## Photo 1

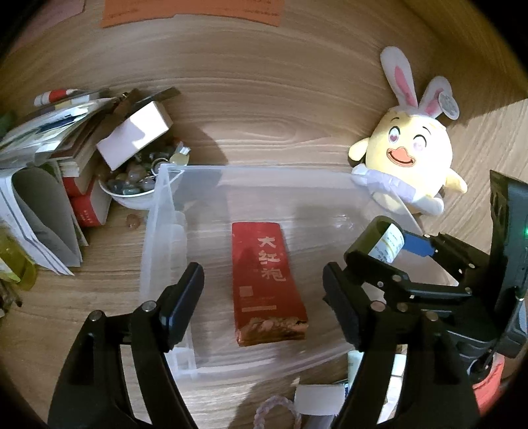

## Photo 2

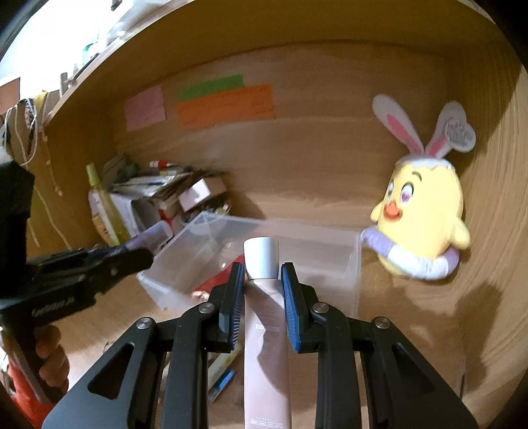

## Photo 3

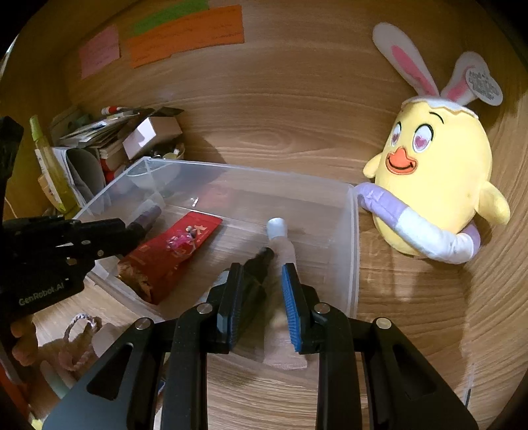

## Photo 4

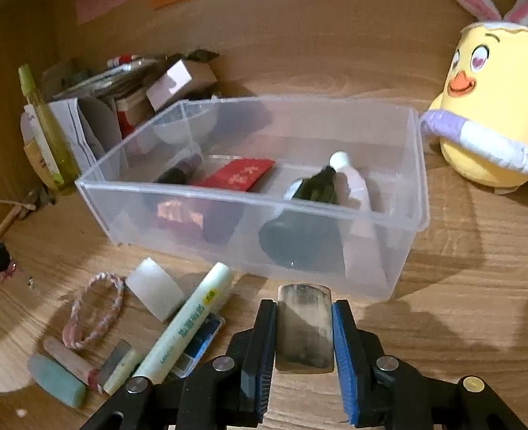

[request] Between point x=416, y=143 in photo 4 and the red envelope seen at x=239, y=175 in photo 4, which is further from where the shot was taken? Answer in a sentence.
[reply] The red envelope seen at x=239, y=175 in photo 4 is farther.
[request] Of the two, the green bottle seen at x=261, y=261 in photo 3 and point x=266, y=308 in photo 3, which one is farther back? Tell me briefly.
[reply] The green bottle seen at x=261, y=261 in photo 3.
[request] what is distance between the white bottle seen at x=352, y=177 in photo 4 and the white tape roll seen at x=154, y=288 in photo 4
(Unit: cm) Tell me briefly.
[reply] Roughly 18 cm in a straight line.
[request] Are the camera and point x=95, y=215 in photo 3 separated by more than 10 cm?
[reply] Yes
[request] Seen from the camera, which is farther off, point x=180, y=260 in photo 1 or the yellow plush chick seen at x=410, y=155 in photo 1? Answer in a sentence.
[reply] The farther one is the yellow plush chick seen at x=410, y=155 in photo 1.
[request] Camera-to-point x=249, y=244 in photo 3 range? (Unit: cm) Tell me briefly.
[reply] Close to 22 cm.
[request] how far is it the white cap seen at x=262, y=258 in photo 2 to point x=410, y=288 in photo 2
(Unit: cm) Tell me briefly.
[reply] About 27 cm.
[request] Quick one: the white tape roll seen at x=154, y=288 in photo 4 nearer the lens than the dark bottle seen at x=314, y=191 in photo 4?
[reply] Yes
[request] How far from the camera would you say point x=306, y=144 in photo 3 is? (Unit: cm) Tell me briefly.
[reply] Depth: 28 cm.
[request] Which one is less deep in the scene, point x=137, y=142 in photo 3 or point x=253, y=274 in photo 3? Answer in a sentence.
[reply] Point x=253, y=274 in photo 3 is closer to the camera.
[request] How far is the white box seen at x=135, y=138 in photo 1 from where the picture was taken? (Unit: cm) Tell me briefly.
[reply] Close to 15 cm.
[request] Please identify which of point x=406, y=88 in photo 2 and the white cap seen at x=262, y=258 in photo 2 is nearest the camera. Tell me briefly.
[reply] Should be the white cap seen at x=262, y=258 in photo 2.
